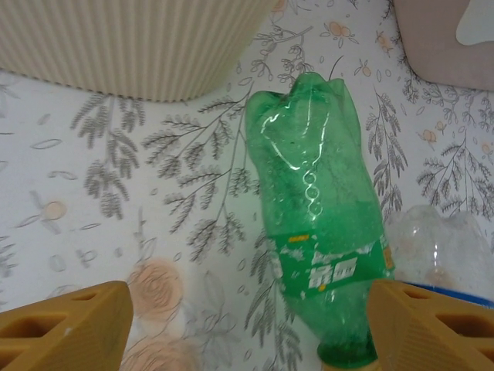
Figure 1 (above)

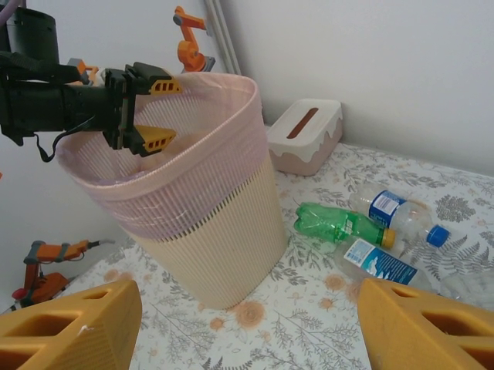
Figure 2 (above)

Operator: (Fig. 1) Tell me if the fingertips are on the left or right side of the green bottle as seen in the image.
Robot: Left.
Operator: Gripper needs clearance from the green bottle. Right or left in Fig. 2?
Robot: Left.
